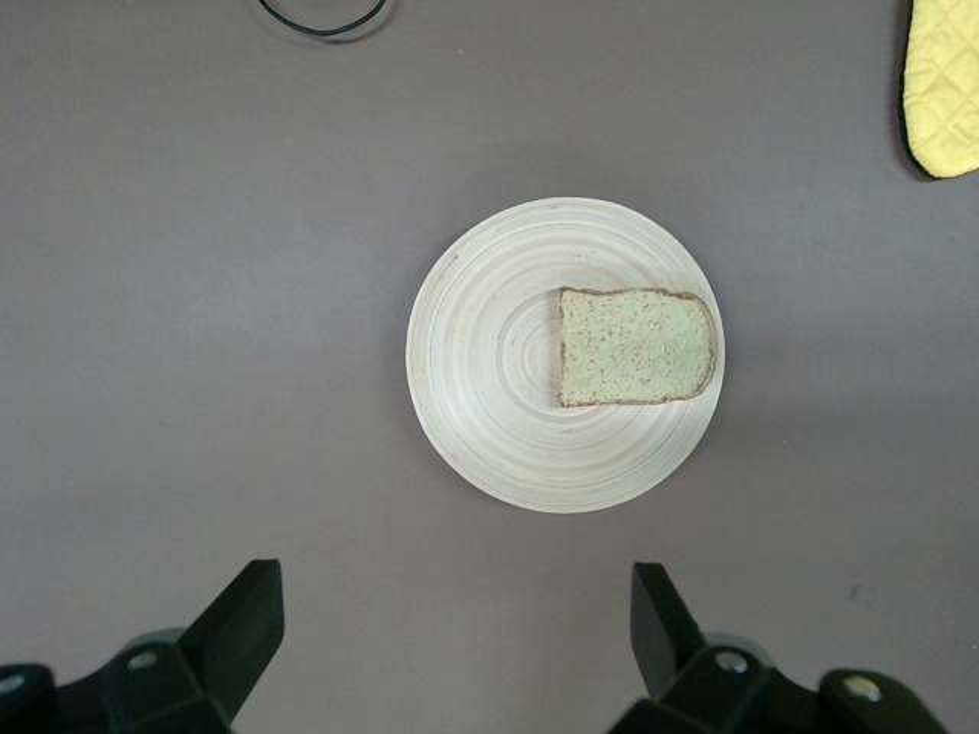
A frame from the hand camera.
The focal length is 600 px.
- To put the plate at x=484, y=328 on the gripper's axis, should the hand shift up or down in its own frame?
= up
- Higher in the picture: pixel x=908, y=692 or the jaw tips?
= the jaw tips
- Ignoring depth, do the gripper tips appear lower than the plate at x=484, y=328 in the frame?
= yes
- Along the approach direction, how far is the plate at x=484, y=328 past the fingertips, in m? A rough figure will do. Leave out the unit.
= 0.43
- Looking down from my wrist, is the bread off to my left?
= no
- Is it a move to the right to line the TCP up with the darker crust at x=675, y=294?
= yes
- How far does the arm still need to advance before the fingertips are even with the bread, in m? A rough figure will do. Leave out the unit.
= 0.40
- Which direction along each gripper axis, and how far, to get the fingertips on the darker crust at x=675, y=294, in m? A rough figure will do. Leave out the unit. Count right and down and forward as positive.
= (0.18, -0.10, 0.39)
